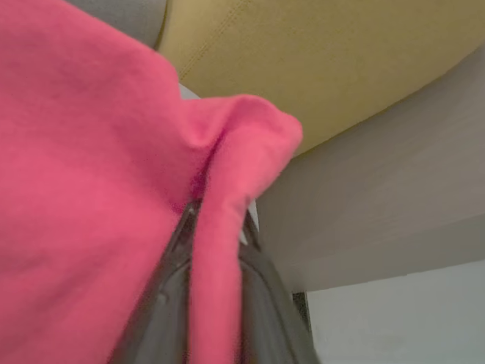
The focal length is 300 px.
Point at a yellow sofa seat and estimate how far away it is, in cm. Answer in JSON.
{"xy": [318, 23], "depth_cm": 32.5}
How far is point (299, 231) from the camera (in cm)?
54.2
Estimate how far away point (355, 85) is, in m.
0.392
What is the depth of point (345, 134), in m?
0.498
